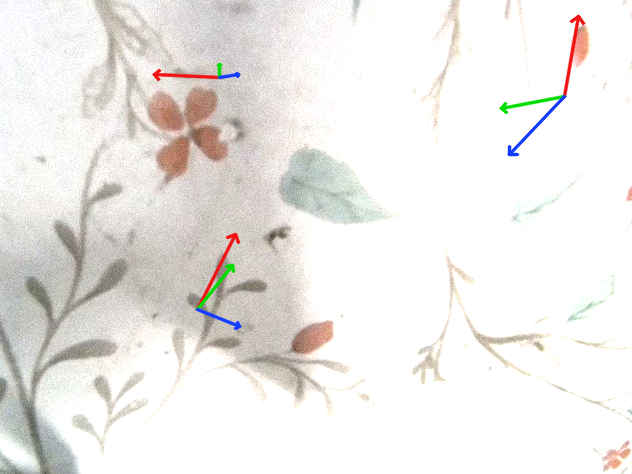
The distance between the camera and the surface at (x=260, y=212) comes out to 8.7 cm.
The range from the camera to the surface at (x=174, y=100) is 7.3 cm.
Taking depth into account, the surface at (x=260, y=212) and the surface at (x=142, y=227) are 2.4 cm apart.
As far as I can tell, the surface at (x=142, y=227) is 7.6 cm from the camera.
